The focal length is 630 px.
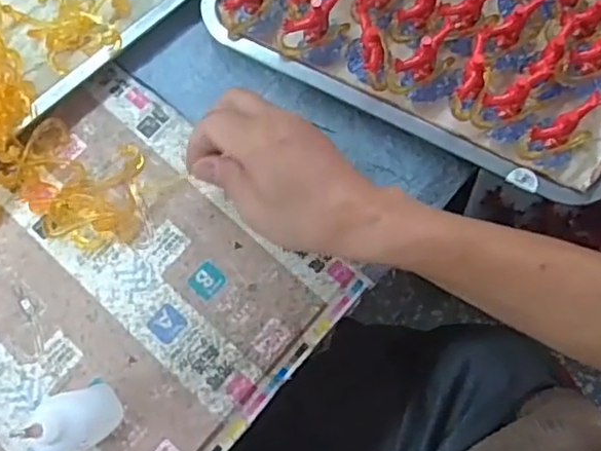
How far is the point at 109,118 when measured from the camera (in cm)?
43.7

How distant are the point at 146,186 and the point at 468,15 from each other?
0.813 feet

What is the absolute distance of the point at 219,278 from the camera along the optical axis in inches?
16.25

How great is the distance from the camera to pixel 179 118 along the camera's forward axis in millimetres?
437

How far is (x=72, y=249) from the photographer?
417 mm

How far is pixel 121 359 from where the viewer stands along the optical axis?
402 millimetres

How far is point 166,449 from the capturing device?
15.30 inches

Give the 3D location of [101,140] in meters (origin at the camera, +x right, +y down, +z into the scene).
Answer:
(-0.138, -0.060, 0.434)

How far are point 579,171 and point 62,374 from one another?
353mm

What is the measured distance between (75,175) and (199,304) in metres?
0.123

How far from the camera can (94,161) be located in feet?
1.408

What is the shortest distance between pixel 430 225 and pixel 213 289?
0.147 meters

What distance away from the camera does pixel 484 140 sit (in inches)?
16.73

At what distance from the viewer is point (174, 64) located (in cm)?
44.6

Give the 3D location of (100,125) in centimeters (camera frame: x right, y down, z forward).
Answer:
(-14.0, -7.1, 43.6)

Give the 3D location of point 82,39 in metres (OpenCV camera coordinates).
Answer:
(-0.157, -0.135, 0.445)

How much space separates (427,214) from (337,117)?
11.3cm

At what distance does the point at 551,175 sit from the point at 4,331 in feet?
1.206
